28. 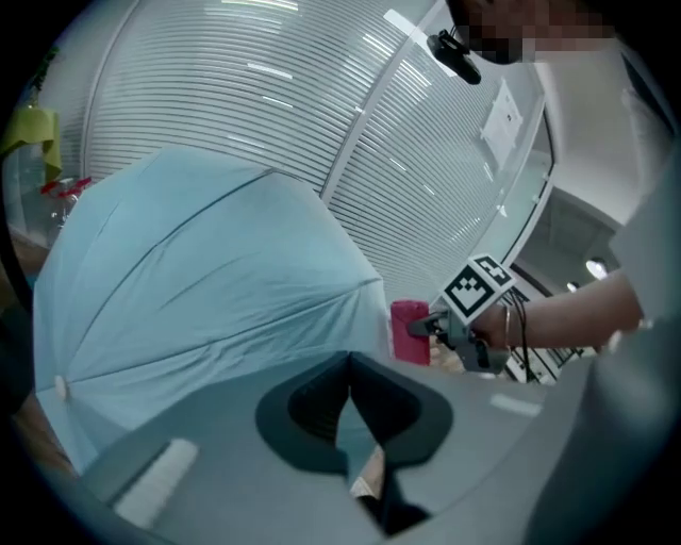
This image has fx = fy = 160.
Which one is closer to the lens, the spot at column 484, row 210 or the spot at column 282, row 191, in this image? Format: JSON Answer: {"value": "spot at column 282, row 191"}
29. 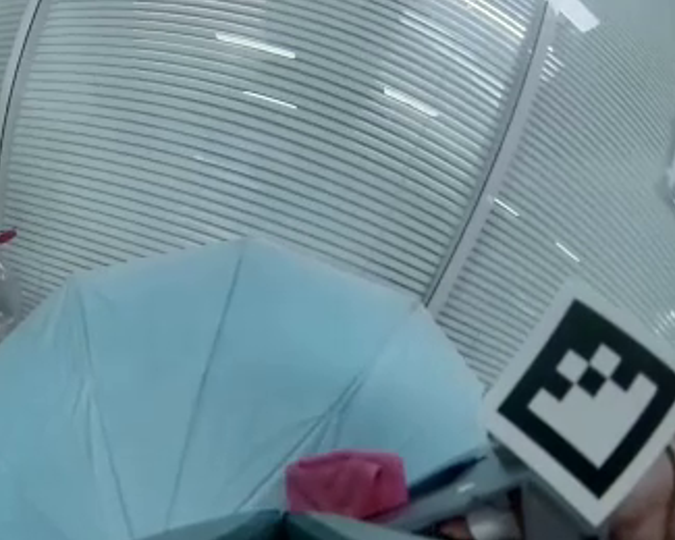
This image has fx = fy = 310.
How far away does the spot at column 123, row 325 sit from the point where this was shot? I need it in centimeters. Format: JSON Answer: {"value_cm": 25.9}
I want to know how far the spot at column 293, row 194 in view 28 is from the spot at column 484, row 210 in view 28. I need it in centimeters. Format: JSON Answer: {"value_cm": 129.0}
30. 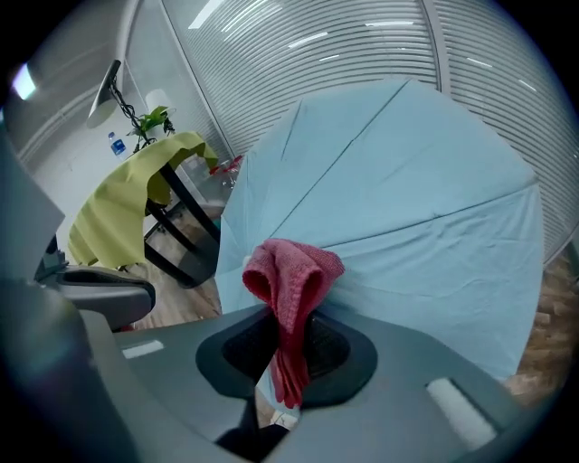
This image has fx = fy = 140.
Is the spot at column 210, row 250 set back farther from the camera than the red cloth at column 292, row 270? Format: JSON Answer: {"value": true}
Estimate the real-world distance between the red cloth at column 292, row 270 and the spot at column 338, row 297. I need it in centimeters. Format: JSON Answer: {"value_cm": 5.7}
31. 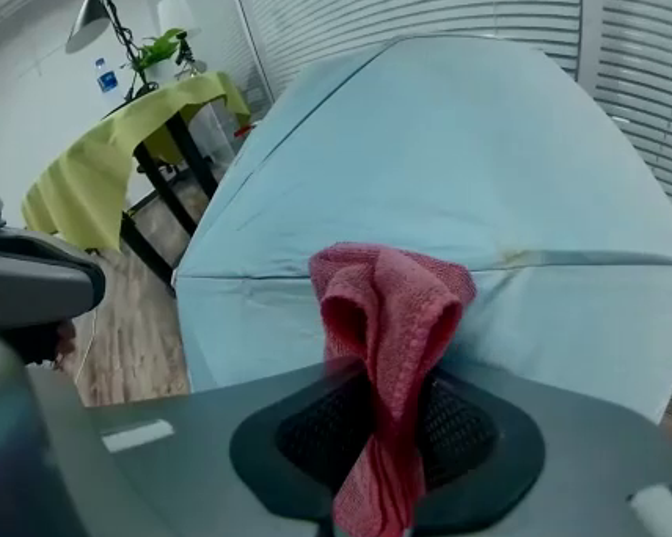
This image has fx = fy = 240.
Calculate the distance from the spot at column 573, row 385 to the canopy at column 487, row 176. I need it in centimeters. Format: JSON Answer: {"value_cm": 11.6}
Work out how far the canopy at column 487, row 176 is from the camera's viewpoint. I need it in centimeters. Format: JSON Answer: {"value_cm": 10.3}
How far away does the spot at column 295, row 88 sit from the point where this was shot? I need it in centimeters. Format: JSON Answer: {"value_cm": 28.3}
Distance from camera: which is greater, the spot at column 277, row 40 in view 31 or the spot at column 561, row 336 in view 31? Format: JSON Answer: {"value": "spot at column 277, row 40 in view 31"}
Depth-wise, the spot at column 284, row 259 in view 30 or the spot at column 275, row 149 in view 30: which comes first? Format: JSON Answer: {"value": "spot at column 284, row 259 in view 30"}
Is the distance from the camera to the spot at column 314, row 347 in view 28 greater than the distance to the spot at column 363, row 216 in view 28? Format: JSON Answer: {"value": false}
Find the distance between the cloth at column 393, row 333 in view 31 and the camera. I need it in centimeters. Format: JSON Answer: {"value_cm": 8.3}
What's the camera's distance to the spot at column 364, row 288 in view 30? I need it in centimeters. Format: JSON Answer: {"value_cm": 9.9}
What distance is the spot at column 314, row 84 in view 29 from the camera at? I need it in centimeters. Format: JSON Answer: {"value_cm": 64.0}
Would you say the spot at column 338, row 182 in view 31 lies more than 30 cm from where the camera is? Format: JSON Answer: {"value": false}
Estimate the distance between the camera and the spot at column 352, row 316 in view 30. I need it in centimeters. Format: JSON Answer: {"value_cm": 7.2}
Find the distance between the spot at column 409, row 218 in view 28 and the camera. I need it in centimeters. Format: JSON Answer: {"value_cm": 74.1}
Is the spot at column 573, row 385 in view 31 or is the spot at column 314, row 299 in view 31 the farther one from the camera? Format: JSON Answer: {"value": "spot at column 314, row 299 in view 31"}
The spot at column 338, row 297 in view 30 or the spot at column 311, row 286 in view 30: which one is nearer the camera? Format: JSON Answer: {"value": "spot at column 311, row 286 in view 30"}
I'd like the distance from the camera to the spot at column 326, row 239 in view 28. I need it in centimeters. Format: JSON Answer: {"value_cm": 25.0}
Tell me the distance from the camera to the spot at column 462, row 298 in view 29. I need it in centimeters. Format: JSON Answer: {"value_cm": 76.2}
